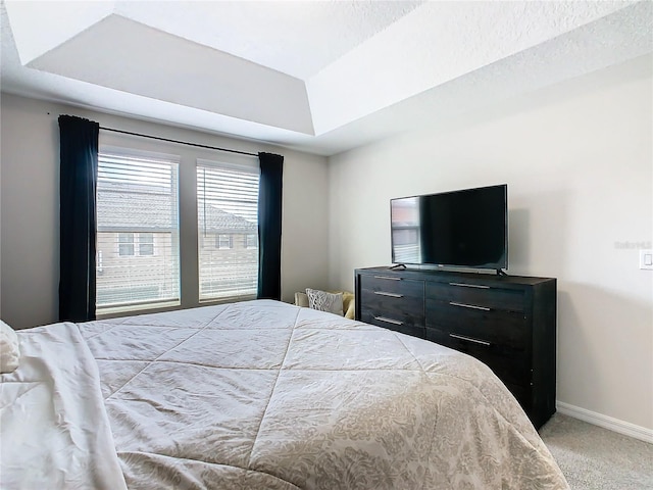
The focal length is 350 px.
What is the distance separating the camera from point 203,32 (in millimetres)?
2414

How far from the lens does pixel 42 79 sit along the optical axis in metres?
2.34

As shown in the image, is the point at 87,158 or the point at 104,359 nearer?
the point at 104,359

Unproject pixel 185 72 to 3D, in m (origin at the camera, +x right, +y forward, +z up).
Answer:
(-1.07, 2.65, 1.30)

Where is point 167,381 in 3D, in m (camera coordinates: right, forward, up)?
(-0.53, 1.17, -0.46)

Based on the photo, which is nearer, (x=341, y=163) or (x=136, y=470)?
(x=136, y=470)

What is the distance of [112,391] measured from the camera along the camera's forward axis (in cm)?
109

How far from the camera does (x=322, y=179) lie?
4.39m

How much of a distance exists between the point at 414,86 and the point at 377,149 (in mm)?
1313

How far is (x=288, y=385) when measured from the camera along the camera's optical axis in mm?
1110

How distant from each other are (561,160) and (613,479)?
1.92 meters

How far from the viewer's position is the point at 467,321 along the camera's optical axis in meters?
2.48

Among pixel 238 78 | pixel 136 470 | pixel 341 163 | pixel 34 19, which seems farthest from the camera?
pixel 341 163

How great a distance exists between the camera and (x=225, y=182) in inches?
145

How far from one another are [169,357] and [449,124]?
2.89 m

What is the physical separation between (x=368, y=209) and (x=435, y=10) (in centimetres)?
208

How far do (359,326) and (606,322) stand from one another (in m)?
1.72

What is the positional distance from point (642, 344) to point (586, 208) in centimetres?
90

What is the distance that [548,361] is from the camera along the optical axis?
2.37 m

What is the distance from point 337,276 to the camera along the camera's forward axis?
434cm

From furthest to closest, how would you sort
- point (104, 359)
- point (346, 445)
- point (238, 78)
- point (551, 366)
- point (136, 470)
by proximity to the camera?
1. point (238, 78)
2. point (551, 366)
3. point (104, 359)
4. point (346, 445)
5. point (136, 470)

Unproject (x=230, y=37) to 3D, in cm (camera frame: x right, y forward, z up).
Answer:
(-68, 247, 147)

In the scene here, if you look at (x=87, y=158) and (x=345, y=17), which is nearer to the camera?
(x=345, y=17)
